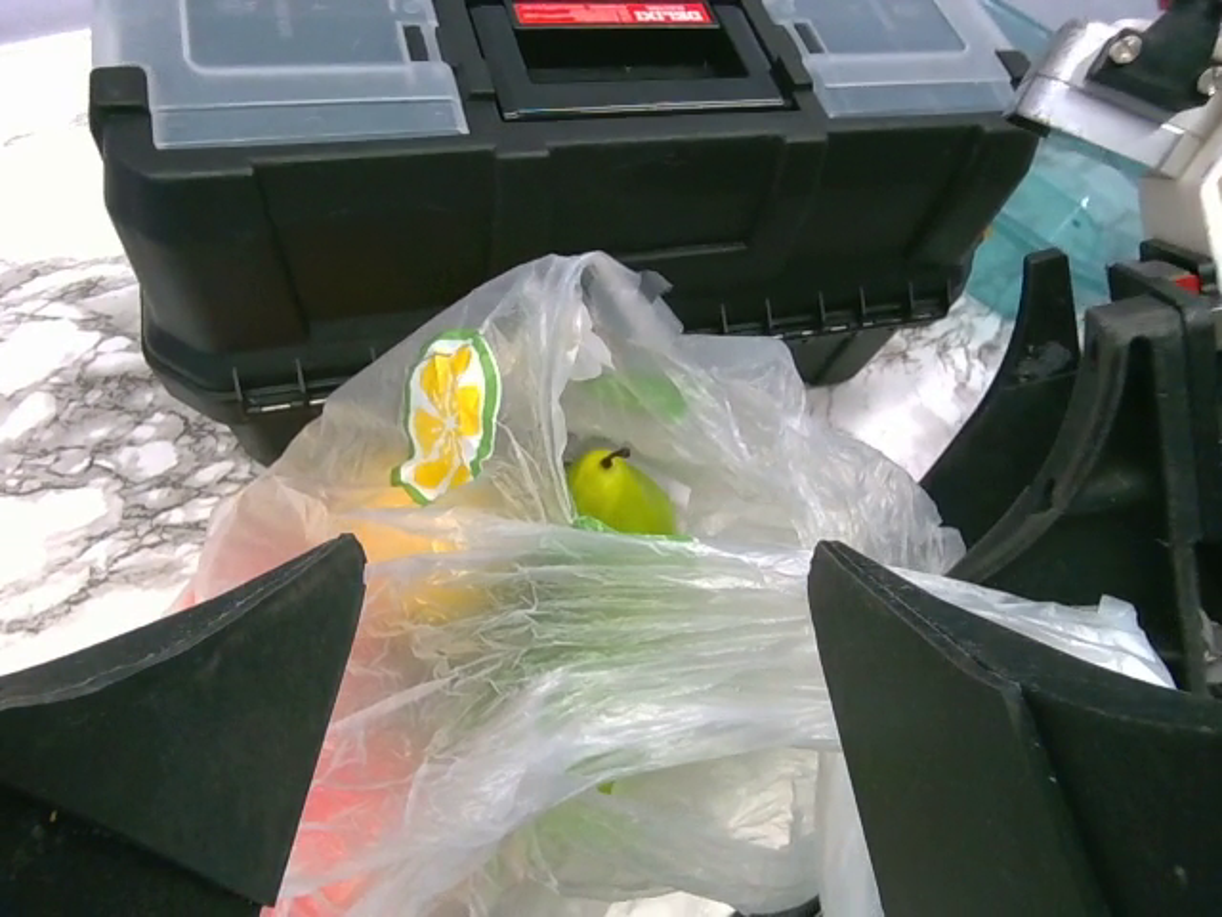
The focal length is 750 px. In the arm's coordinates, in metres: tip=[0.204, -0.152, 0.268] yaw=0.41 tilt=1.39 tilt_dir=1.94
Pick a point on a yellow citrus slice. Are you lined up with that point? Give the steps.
Yellow citrus slice: pixel (451, 402)
Spot straight below the gripper: (558, 632)
Gap right in the picture: about -0.032 m
Gap up in the picture: about 0.061 m
Picture right, in the arm's axes = (cos(yaw), sin(yaw)) = (cos(0.41), sin(0.41)) = (0.917, 0.399)
Picture up, in the arm's axes = (-sin(yaw), cos(yaw)) = (-0.399, 0.917)
Move = gap right * picture right + gap up * picture up = -0.032 * (0.917, 0.399) + 0.061 * (-0.399, 0.917) = (-0.054, 0.043) m
Goal = tip + move = (0.204, -0.152) + (-0.054, 0.043) = (0.150, -0.109) m
Distance to move = sqrt((-0.054)^2 + 0.043^2) = 0.069 m
Lined up (within 0.02 m)? 0.069 >= 0.02, so no
